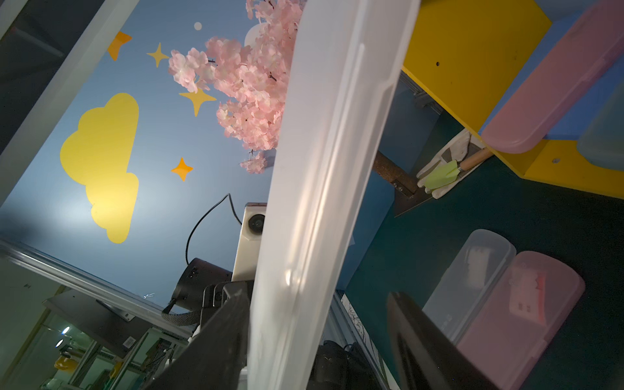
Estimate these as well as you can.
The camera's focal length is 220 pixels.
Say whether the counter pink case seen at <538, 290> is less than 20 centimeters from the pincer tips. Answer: no
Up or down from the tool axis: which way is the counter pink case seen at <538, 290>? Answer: down
